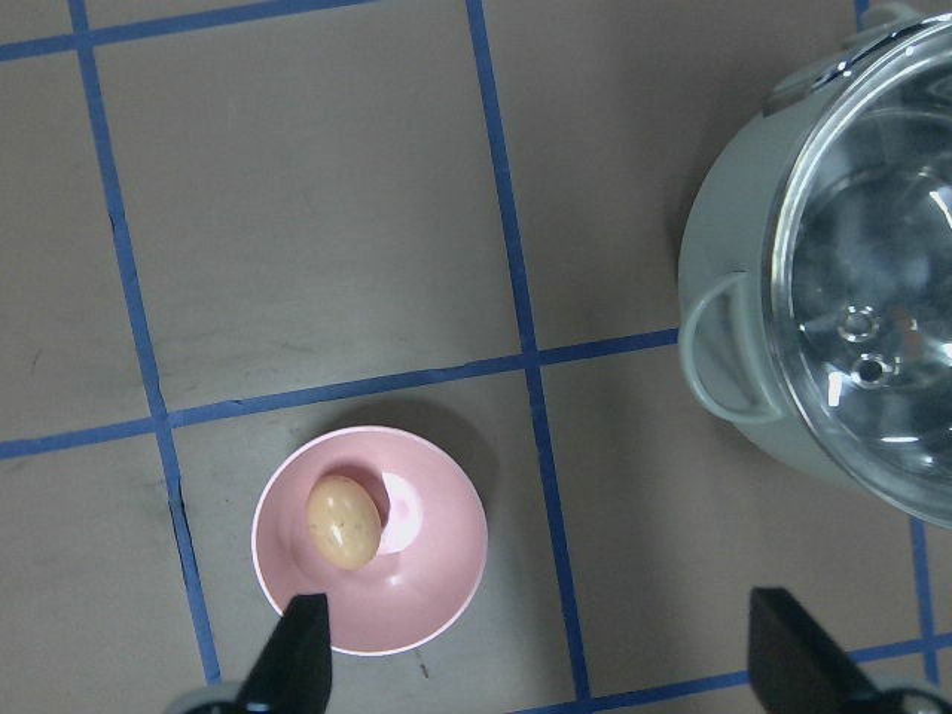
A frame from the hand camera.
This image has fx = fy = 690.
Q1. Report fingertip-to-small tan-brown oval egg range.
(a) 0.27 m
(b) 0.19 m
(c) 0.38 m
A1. (a)

